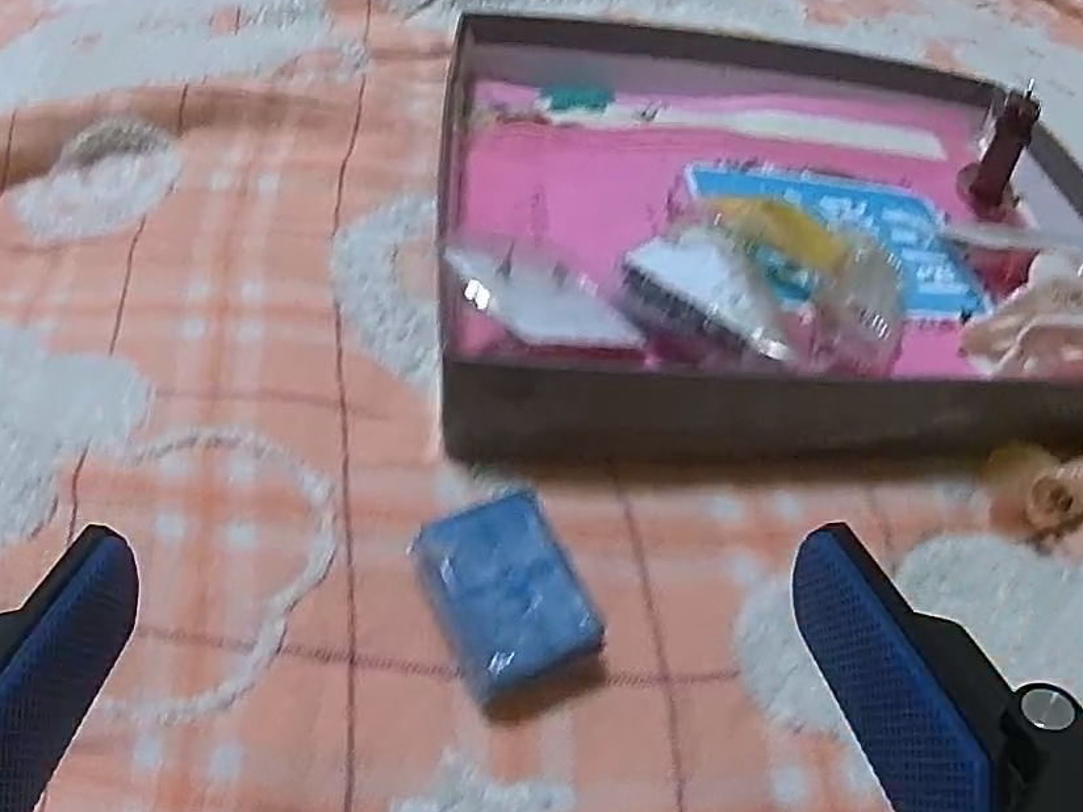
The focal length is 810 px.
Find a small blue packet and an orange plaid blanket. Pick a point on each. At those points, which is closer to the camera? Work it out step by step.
Small blue packet: pixel (501, 584), depth ≈ 17.5 cm
Orange plaid blanket: pixel (100, 252), depth ≈ 28.8 cm
Comparison: 17.5 < 28.8
Closer to the camera: small blue packet
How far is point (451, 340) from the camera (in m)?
0.205
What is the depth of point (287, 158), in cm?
32.4
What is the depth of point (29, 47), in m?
0.423
